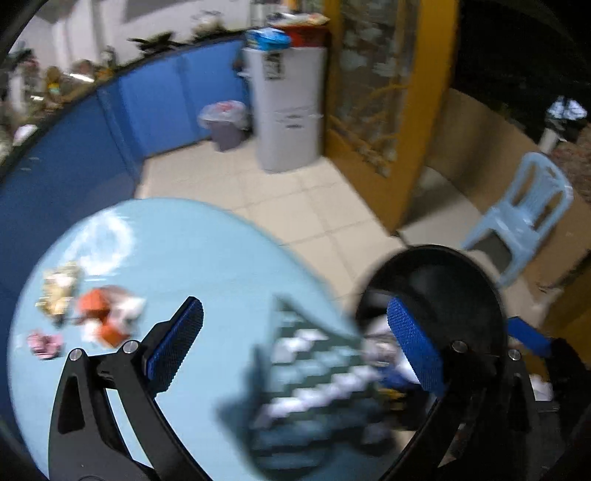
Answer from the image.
the grey lined bin seen at <225, 126> depth (from camera) = 1.278 m
farther from camera (the white fridge seen at <288, 111> vs the round light-blue table seen at <177, 241>) = The white fridge
true distance the grey lined bin seen at <225, 126> to the green-and-white checkered packet seen at <314, 374> = 1.464 m
the spot at pixel <150, 128> minus the spot at pixel <292, 412> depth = 1.128 m
the spot at pixel <314, 262> vs the green-and-white checkered packet seen at <314, 374> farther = The spot at pixel <314, 262>
camera-to-orange-and-white wrapper seen at <107, 318> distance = 0.149 m
the orange-and-white wrapper seen at <107, 318> / the white fridge seen at <288, 111> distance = 1.096 m
